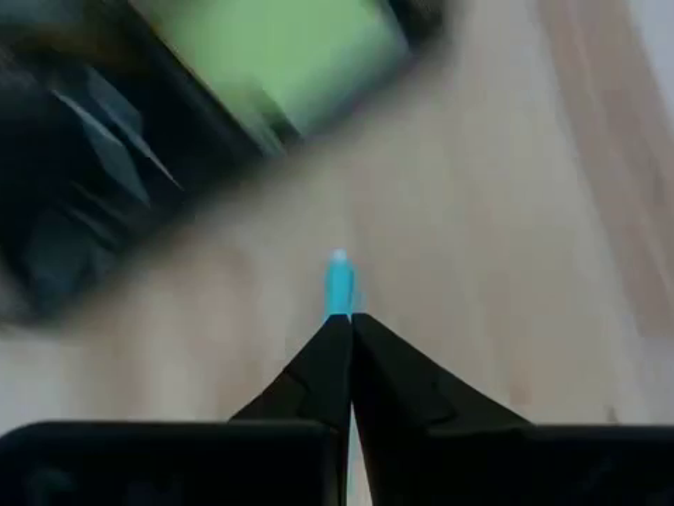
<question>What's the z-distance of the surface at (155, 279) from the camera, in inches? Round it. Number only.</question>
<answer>7</answer>
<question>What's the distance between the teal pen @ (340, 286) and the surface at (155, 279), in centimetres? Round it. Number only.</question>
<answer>7</answer>
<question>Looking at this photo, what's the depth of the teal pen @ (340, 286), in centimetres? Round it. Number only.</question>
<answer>17</answer>
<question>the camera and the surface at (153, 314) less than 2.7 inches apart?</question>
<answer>no</answer>
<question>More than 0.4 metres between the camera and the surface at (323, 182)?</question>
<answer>no</answer>
